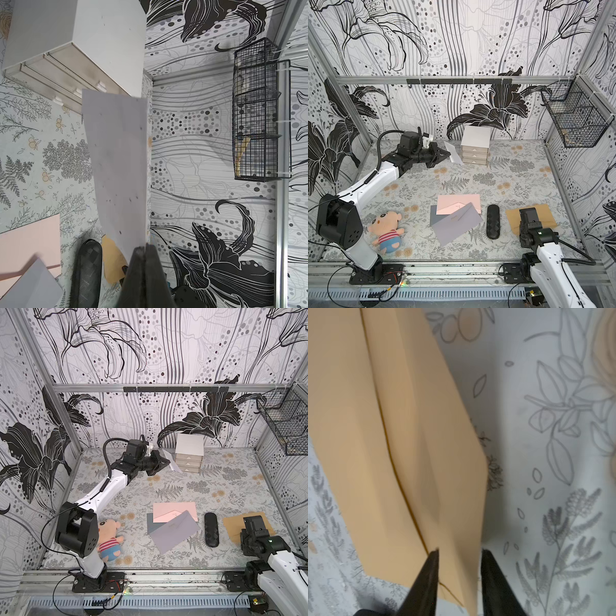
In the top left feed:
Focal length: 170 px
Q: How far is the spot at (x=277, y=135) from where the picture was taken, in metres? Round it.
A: 0.52
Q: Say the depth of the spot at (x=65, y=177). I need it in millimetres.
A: 336
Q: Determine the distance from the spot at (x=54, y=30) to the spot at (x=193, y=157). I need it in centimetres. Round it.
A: 62
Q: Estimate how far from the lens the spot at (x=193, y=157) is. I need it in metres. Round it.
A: 0.72
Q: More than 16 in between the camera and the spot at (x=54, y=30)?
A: No
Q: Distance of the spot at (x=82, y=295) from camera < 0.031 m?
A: No
